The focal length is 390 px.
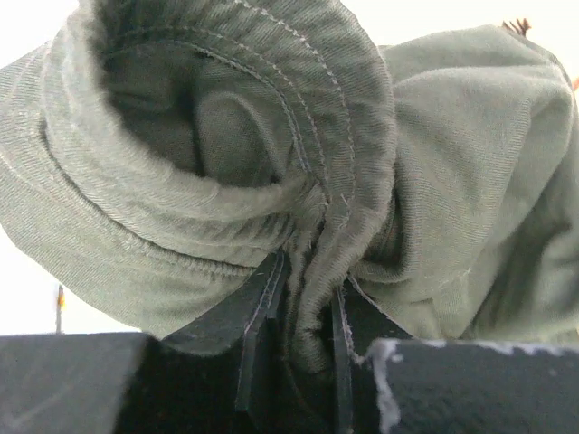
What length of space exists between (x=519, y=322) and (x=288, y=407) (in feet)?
0.491

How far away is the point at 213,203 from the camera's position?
12.3 centimetres

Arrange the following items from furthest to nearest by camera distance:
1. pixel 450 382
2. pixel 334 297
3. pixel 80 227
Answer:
pixel 80 227 > pixel 334 297 > pixel 450 382

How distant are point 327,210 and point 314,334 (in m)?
0.044

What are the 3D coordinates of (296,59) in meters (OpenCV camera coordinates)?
(0.002, -0.051, 0.128)

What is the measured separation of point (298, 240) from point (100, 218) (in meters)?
0.063

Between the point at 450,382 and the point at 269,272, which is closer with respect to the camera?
the point at 450,382

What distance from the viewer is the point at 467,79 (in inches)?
5.93

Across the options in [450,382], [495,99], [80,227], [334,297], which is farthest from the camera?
[495,99]

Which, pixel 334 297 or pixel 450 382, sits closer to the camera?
pixel 450 382

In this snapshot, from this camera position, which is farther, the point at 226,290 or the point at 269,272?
the point at 226,290

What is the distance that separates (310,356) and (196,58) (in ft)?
0.348

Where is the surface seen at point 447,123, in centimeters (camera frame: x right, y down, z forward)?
(5.9, -3.5, 14.2)

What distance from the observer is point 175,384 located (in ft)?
0.140

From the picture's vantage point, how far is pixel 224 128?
13.6 centimetres

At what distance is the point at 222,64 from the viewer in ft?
0.458

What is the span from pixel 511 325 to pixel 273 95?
0.542ft

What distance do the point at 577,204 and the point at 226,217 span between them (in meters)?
0.177

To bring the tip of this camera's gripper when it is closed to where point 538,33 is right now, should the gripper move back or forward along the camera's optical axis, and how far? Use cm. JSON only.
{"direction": "forward", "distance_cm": 8.2}

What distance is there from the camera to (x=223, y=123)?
135mm

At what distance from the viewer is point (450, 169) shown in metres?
0.143

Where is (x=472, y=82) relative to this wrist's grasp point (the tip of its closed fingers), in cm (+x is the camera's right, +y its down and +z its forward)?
(6.5, -7.2, 0.1)

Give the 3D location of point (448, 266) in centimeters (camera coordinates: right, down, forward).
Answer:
(6.2, 1.9, 14.9)

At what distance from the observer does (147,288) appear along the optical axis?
13.7cm

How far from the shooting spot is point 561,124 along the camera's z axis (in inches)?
6.62

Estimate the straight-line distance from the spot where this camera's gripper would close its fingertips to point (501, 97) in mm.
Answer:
103

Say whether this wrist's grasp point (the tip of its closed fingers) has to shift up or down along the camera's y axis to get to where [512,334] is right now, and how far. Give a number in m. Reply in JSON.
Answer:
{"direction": "down", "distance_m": 0.042}
